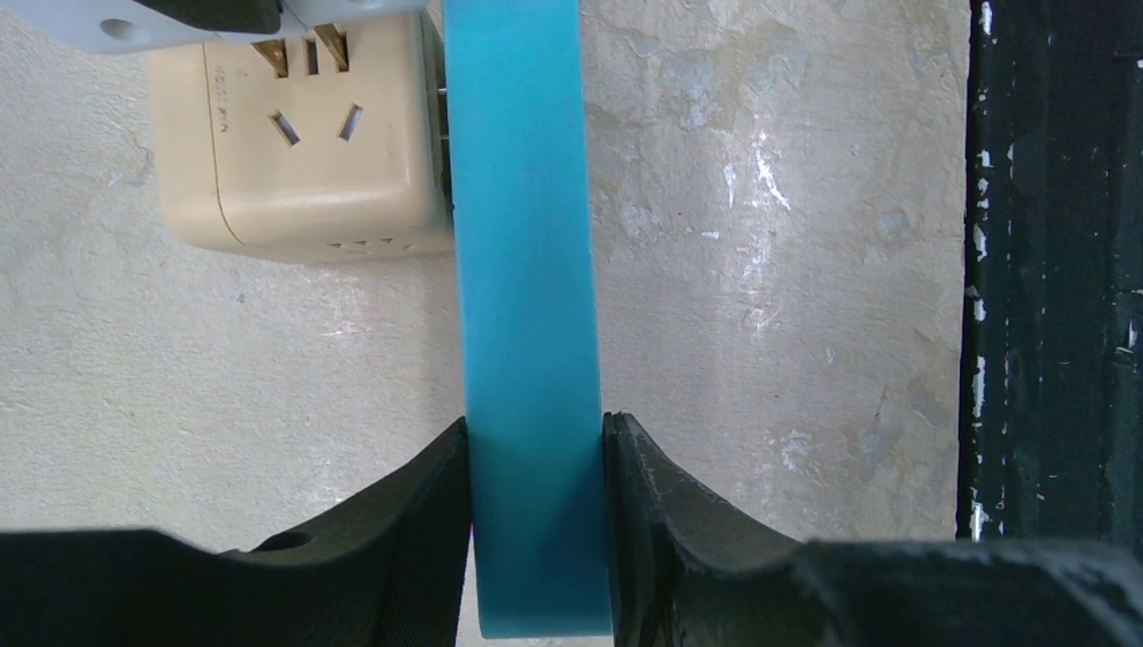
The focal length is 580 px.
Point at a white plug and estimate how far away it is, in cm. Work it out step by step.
Location: (303, 165)
Edges: (157, 156), (443, 130)
Span in the image = √((443 - 157)² + (156 - 130)²) = 287 px
Actual span ≈ 5.8 cm
Depth = focal length · actual span / span in the image = 580 · 5.8 / 287 = 11.7 cm
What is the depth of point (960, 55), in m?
0.179
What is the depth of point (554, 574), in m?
0.128
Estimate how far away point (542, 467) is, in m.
0.128
